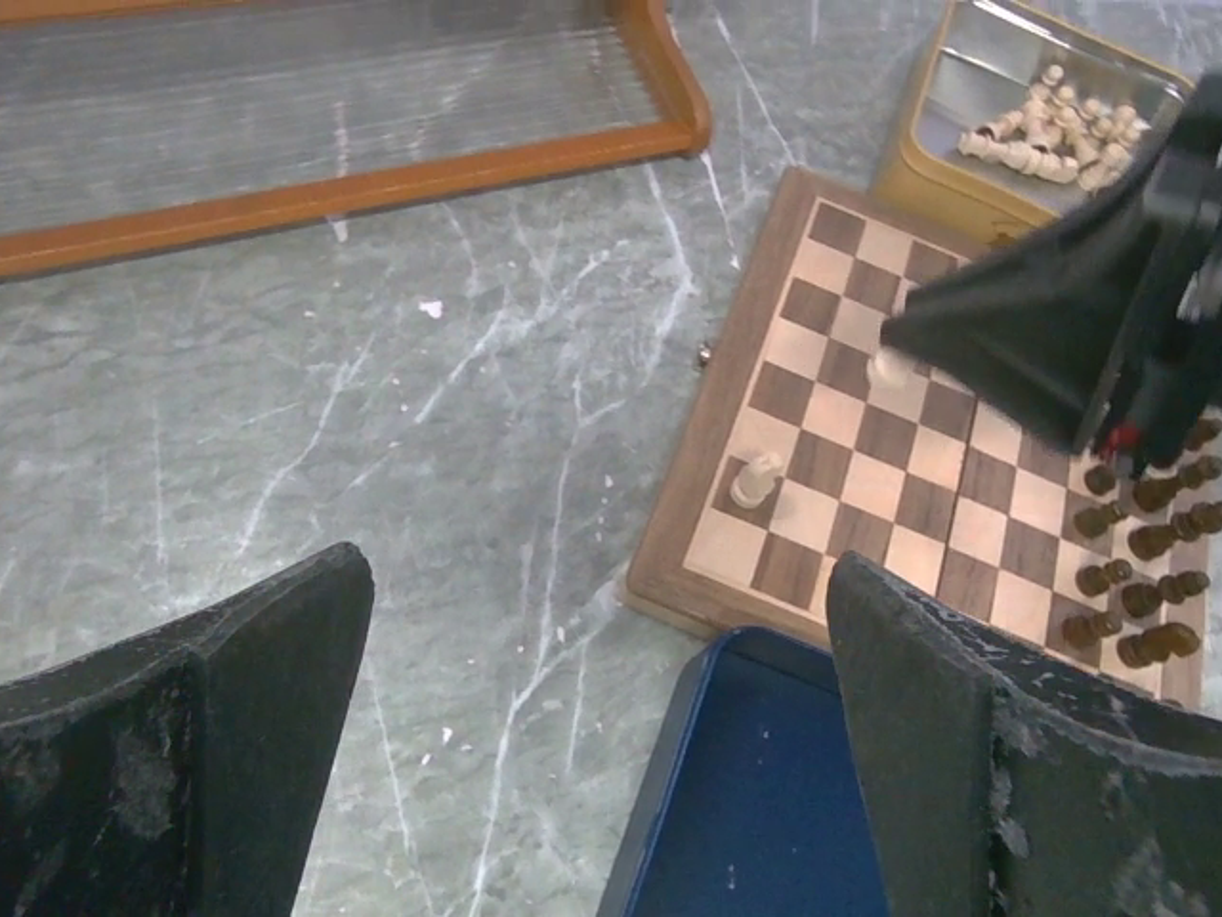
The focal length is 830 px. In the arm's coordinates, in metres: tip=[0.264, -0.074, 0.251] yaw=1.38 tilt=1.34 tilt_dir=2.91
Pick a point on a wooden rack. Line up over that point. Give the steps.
Wooden rack: at (300, 201)
Going straight down, the gripper lands at: (519, 736)
Error right in the picture ≈ -0.137 m
Error up in the picture ≈ 0.269 m
Picture right, in the arm's axes = (cos(yaw), sin(yaw)) = (cos(1.38), sin(1.38)) = (0.190, 0.982)
Picture up, in the arm's axes = (-sin(yaw), cos(yaw)) = (-0.982, 0.190)
Move = error right × picture right + error up × picture up = -0.137 × (0.190, 0.982) + 0.269 × (-0.982, 0.190) = (-0.290, -0.083) m
New position = tip + move = (0.264, -0.074) + (-0.290, -0.083) = (-0.026, -0.157) m
Length of the move = √((-0.290)² + (-0.083)²) = 0.302 m
Lined up before the move (within 0.02 m)? 0.302 ≥ 0.02, so no
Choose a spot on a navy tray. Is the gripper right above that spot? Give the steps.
Navy tray: at (741, 824)
Going straight down, the gripper lands at: (519, 736)
Error right in the picture ≈ 0.100 m
Error up in the picture ≈ -0.035 m
Picture right, in the arm's axes = (cos(yaw), sin(yaw)) = (cos(1.38), sin(1.38)) = (0.190, 0.982)
Picture up, in the arm's axes = (-sin(yaw), cos(yaw)) = (-0.982, 0.190)
Move = error right × picture right + error up × picture up = 0.100 × (0.190, 0.982) + (-0.035) × (-0.982, 0.190) = (0.053, 0.092) m
New position = tip + move = (0.264, -0.074) + (0.053, 0.092) = (0.317, 0.018) m
Length of the move = √(0.053² + 0.092²) = 0.106 m
Lined up (within 0.02 m)? 0.106 ≥ 0.02, so no
